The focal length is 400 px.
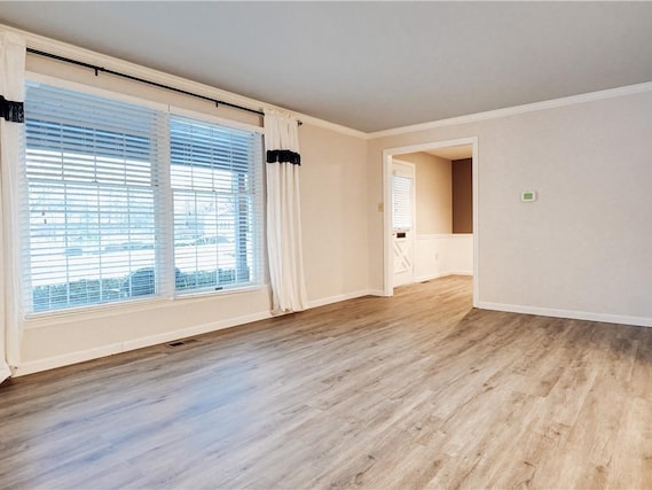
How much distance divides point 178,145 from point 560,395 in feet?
12.5

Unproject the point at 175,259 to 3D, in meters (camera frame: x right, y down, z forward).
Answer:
(-1.46, 0.15, 3.92)

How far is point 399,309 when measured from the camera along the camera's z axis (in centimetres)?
524

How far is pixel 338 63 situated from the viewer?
138 inches

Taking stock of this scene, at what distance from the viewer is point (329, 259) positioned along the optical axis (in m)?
5.67

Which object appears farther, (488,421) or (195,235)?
(195,235)

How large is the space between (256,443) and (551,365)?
2.34 metres

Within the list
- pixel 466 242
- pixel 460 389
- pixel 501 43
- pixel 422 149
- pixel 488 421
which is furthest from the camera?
pixel 466 242

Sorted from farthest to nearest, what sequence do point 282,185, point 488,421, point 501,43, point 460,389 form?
point 282,185, point 501,43, point 460,389, point 488,421

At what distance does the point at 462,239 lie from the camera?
8657 mm

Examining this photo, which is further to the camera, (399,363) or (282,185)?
(282,185)

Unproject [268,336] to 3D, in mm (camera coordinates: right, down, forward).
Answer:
(-569, 913, 3998)

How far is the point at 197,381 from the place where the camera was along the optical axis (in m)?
2.86

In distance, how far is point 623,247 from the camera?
4241 millimetres

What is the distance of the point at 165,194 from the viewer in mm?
3827

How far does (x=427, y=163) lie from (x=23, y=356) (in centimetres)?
702

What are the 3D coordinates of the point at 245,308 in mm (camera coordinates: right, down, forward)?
(-913, 719, 4584)

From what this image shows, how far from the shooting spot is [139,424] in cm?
224

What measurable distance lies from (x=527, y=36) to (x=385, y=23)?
1.11 meters

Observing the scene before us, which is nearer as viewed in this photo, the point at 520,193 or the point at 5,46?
the point at 5,46

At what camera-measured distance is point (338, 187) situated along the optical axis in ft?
19.0

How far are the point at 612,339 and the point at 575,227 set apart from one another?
1.35m

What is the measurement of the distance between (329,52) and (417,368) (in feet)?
8.56
